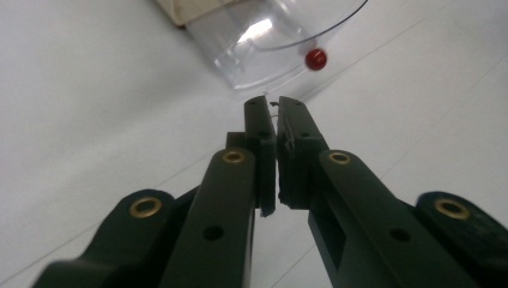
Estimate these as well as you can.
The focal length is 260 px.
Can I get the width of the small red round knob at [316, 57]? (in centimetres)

1.5 centimetres.

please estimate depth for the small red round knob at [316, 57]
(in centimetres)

19.3 centimetres.

